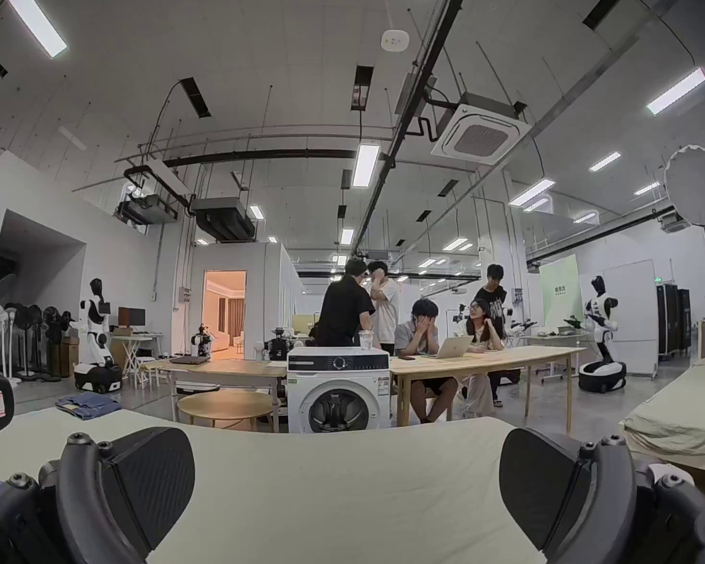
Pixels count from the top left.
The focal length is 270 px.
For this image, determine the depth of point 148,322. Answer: 5124 mm
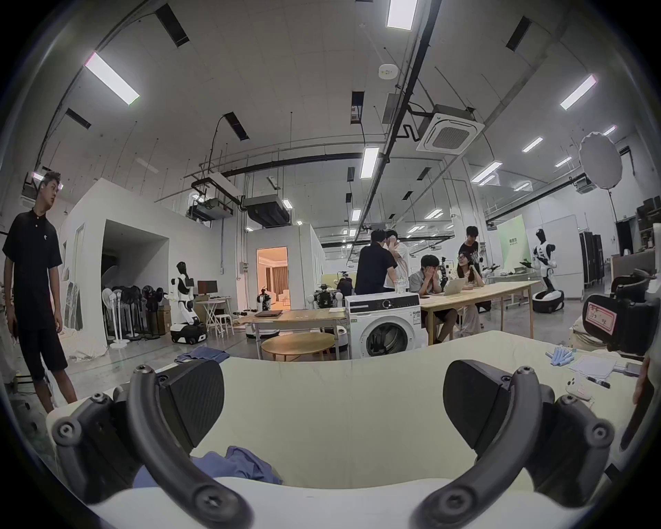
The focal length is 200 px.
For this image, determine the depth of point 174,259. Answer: 4002 mm
